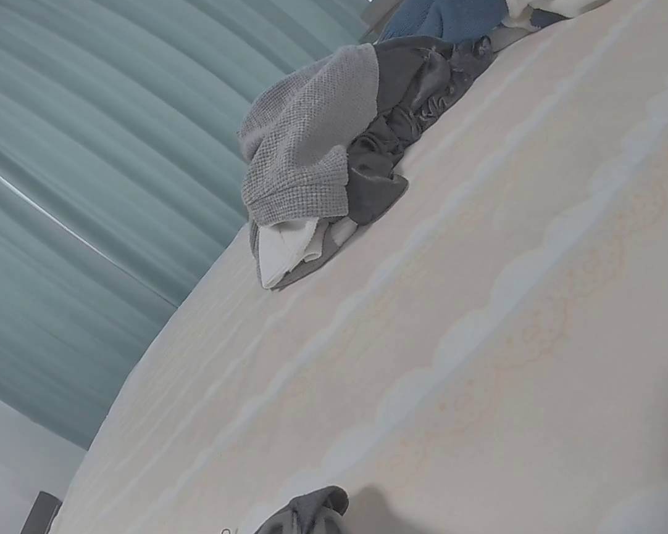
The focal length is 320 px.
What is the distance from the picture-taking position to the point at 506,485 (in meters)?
0.060

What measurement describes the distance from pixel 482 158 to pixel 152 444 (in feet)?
1.324

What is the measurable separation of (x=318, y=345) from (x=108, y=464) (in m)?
0.561

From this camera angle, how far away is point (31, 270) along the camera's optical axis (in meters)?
1.319

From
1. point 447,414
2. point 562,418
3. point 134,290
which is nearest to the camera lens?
point 562,418

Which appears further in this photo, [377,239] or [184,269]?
[184,269]

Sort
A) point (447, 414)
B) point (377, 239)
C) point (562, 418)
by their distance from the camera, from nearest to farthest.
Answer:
point (562, 418)
point (447, 414)
point (377, 239)

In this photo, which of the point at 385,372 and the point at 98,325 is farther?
the point at 98,325

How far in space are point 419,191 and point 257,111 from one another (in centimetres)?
19.4

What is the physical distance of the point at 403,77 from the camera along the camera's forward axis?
11.65 inches

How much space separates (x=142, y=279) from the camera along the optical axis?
4.848 feet

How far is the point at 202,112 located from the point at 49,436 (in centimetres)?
245.6

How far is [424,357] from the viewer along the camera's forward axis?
0.112 meters

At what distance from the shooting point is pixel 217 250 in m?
1.513

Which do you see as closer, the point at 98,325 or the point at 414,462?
the point at 414,462

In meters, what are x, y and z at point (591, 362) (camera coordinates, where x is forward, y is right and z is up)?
(0.068, 0.066, -0.020)

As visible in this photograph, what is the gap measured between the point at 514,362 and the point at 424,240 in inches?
3.68

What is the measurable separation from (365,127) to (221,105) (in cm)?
128.1

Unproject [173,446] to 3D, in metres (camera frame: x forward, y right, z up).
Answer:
(0.232, -0.143, -0.156)

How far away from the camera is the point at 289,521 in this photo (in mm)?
66

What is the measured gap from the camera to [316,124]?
0.780 ft

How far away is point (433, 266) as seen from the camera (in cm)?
14.7

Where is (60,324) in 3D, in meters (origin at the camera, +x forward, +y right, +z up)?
(1.443, -1.579, -0.248)
